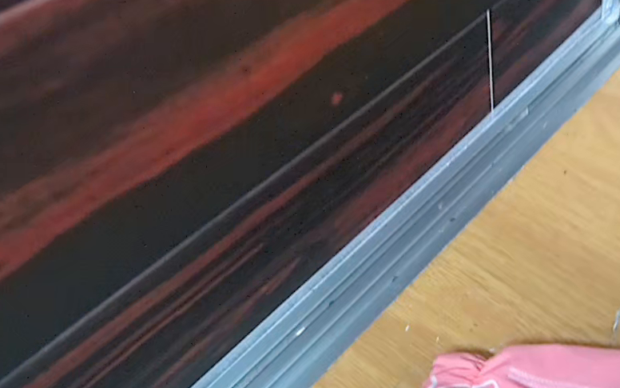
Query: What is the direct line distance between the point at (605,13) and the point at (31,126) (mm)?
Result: Close to 405 mm.
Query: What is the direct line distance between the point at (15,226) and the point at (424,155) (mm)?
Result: Close to 230 mm.
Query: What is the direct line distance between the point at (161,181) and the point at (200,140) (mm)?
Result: Close to 23 mm.
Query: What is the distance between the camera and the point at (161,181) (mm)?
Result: 265 mm.
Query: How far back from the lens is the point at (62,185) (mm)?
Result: Depth: 242 mm.
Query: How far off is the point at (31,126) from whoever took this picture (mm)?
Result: 227 mm, roughly.
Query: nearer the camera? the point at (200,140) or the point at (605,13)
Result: The point at (200,140) is closest.
